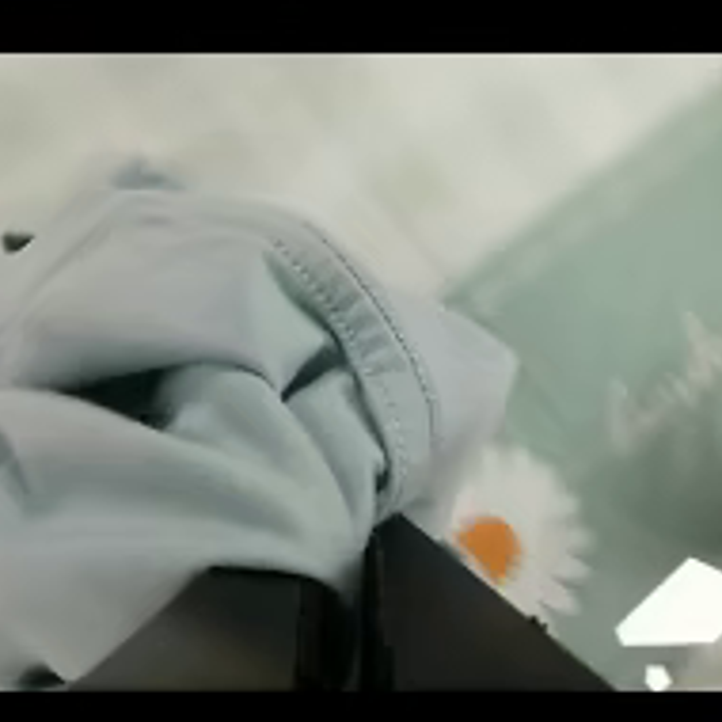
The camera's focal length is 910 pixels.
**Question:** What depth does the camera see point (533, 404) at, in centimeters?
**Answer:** 51.5 cm.

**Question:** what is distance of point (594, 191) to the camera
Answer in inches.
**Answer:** 21.4 in.

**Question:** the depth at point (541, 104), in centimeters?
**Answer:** 54.4 cm.

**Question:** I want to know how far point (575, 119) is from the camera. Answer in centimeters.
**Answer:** 54.8 cm.

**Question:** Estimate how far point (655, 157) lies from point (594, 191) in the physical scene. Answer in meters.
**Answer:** 0.048 m.

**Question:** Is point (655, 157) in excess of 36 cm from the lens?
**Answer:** Yep.

